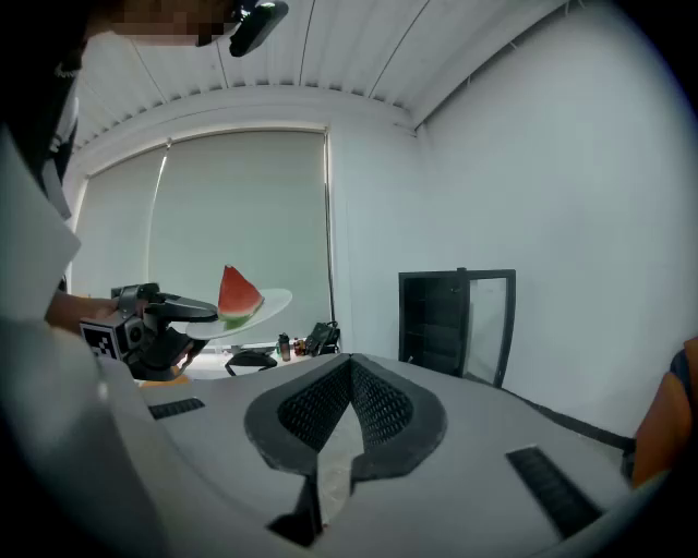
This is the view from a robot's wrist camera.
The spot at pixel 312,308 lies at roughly 1.42 meters from the camera.
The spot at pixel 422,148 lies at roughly 1.48 meters from the camera.
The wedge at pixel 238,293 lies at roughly 0.18 meters from the camera.
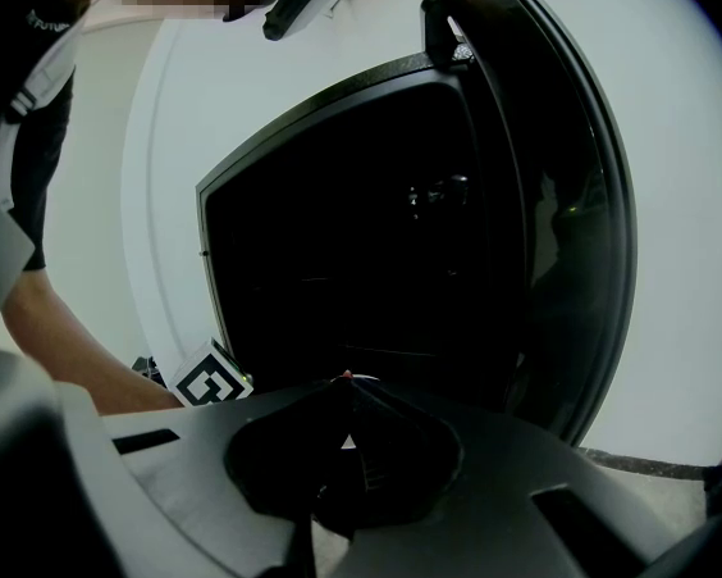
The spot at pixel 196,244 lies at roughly 0.49 meters from the camera.
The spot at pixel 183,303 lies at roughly 0.48 meters from the camera.
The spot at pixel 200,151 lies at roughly 0.44 meters from the camera.
